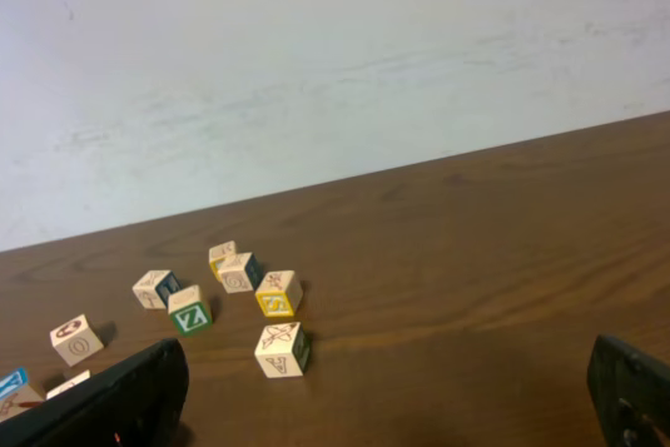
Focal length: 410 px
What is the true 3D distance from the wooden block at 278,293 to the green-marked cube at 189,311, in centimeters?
8.4
